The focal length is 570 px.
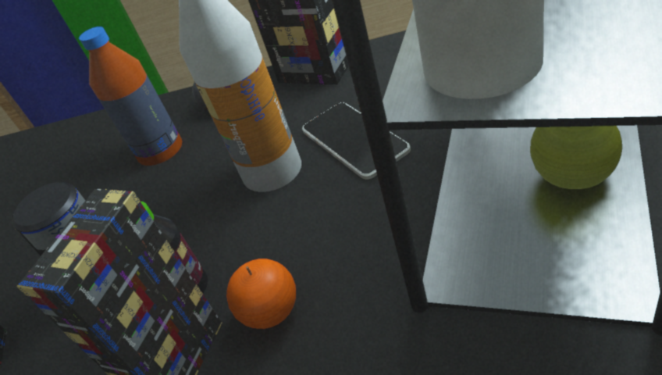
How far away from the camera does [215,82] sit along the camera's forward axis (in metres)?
0.572

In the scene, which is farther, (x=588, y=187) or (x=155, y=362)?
(x=588, y=187)

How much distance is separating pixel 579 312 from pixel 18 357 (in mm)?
542

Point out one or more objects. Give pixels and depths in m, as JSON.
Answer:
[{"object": "bottle", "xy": [129, 100], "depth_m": 0.705}, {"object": "box", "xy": [122, 291], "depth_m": 0.426}, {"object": "phone", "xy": [349, 139], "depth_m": 0.695}]

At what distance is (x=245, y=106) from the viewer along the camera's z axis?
59.5cm

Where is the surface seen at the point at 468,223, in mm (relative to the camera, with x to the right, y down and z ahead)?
(134, 35, 558)

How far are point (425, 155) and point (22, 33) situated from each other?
216.2 centimetres

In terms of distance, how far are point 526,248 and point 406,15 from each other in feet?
7.863

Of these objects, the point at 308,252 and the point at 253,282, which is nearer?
the point at 253,282

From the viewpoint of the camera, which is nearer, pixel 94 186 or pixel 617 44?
pixel 617 44

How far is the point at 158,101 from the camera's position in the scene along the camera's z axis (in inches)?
29.19

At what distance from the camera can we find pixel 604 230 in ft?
1.687

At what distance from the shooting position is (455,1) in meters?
0.322

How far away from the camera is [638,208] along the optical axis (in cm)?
52.2

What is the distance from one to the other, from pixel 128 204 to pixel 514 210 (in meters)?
0.354

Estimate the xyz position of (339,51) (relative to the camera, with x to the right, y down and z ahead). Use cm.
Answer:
(1.1, -18.9, 79.6)

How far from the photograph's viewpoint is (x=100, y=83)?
688 mm

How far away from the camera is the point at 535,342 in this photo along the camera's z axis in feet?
1.515
